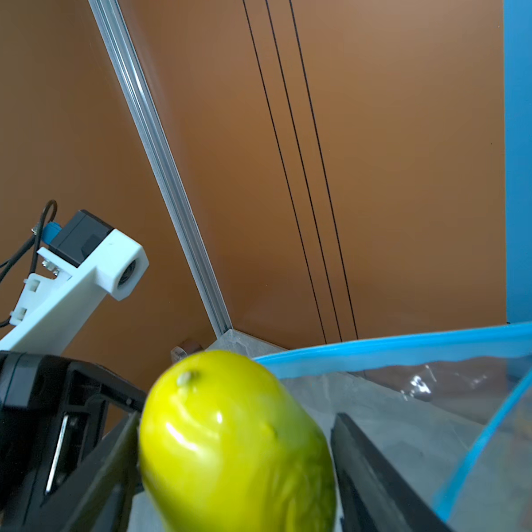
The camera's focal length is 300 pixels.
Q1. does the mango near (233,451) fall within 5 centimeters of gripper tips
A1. Yes.

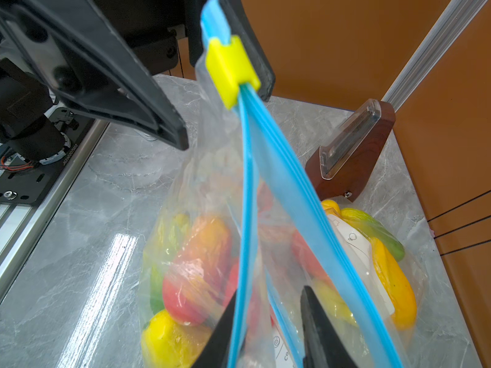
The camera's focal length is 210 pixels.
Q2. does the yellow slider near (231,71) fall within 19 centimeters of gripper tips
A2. Yes.

